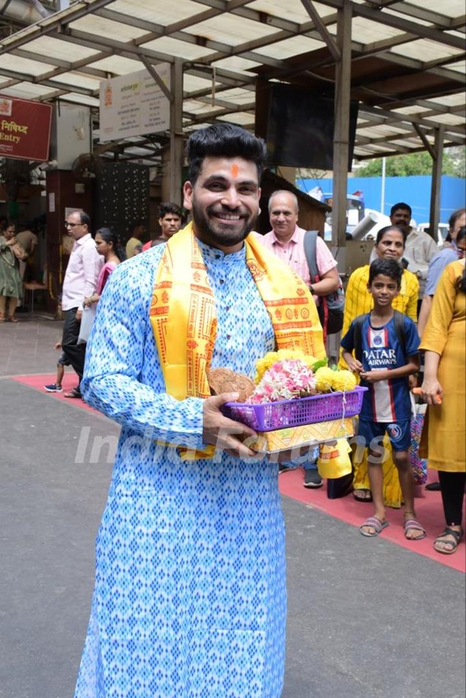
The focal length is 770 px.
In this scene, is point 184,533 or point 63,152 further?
point 63,152

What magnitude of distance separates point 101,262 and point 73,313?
63cm

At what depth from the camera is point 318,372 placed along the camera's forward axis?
1.92 metres

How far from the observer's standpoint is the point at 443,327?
14.2 ft

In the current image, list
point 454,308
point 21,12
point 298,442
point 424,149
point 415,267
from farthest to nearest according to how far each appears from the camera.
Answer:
point 424,149 > point 21,12 > point 415,267 > point 454,308 > point 298,442

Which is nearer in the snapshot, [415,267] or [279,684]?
[279,684]

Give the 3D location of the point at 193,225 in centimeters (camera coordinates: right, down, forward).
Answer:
(-11, -33, 204)

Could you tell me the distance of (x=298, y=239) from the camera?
5.03 m

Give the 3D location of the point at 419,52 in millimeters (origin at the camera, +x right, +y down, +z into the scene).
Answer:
(2421, -3844, 9953)

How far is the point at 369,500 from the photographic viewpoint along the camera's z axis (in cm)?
520

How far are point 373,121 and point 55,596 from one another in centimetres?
1245

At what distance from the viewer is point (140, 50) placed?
1023 centimetres

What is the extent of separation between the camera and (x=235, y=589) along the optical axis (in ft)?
6.44

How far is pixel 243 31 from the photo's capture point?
30.6 feet

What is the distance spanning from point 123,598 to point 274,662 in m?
0.46

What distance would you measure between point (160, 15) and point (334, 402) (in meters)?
8.25

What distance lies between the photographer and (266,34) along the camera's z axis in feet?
30.9

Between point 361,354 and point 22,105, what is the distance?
1068 centimetres

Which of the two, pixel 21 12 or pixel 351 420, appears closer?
pixel 351 420

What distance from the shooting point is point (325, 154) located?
11.5 metres

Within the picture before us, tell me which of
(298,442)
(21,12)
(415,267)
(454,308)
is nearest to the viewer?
(298,442)

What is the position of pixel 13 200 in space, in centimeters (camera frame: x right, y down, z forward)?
(-476, -323, 1664)

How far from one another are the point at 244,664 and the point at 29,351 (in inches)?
364
